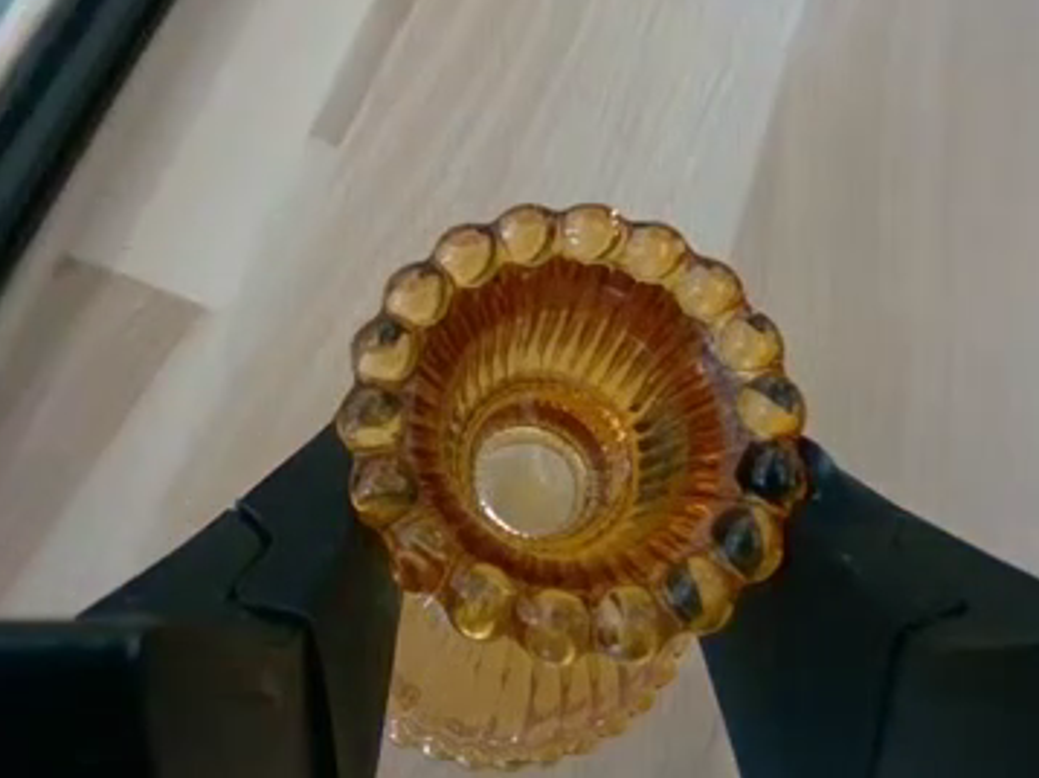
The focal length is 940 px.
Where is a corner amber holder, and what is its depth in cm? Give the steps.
Pixel: (573, 410)
Endpoints: (534, 207), (623, 727)
Size in pixels = √((623 - 534)² + (727 - 207)²) = 528 px
Real size ≈ 5.1 cm
Distance from the camera = focal length × real size / size in pixels = 940 × 5.1 / 528 = 9.1 cm
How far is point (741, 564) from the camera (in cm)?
7.5
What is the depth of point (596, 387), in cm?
9.3
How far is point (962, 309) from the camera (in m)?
0.248
